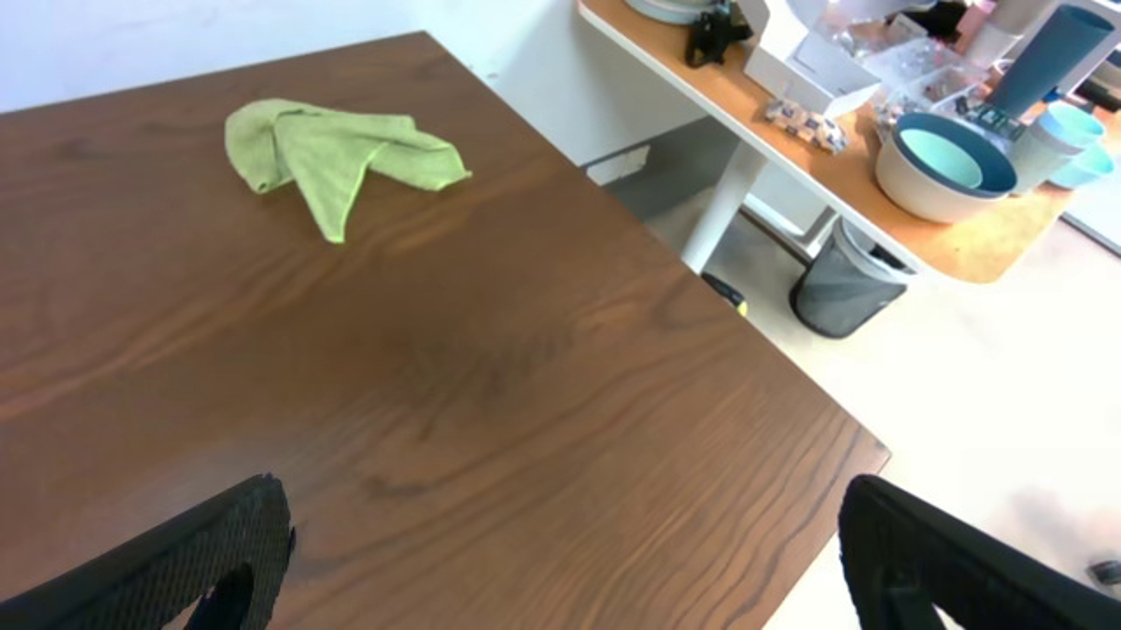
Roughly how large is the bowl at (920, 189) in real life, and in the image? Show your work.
Physical size ≈ 15.6 cm
Edges: (888, 140), (995, 204)
Apparent size = √((995 - 888)² + (204 - 140)²) = 125 px
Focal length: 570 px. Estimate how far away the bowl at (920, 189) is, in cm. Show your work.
Depth = focal length · physical size / apparent size = 570 · 15.6 / 125 = 71.1 cm
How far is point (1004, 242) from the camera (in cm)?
78.6
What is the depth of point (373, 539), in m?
0.40
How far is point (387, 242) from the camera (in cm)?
56.4
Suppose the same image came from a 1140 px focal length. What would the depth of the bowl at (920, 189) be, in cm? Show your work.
Depth = focal length · physical size / apparent size = 1140 · 15.6 / 125 = 142.3 cm
